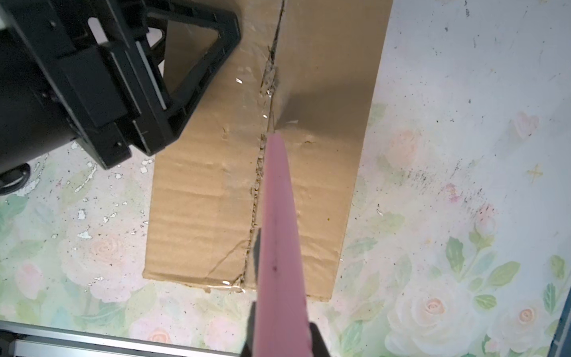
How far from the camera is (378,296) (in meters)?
0.381

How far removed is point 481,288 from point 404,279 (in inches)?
4.77

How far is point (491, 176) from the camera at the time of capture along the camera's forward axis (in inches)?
14.89

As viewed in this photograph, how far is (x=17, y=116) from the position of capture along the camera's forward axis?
0.357ft

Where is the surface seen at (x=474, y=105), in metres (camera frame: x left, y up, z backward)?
(-0.249, 0.091, -0.363)

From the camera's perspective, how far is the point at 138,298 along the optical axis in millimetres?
344

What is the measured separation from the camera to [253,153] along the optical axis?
17.0cm

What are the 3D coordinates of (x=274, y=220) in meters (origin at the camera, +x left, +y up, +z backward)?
(0.004, -0.013, -0.088)

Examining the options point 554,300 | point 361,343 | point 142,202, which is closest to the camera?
point 142,202

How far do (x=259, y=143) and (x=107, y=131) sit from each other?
8.2 centimetres

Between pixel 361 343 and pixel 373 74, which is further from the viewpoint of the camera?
pixel 361 343

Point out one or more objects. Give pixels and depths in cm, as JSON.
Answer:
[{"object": "pink knife", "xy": [278, 223], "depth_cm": 8.6}]

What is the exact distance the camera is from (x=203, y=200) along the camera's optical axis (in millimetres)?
172

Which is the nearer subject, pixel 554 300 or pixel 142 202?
pixel 142 202

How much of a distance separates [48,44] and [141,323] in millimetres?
355

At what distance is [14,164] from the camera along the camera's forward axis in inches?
4.71

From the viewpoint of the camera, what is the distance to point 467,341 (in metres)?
0.406

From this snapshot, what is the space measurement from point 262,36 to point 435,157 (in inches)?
11.82
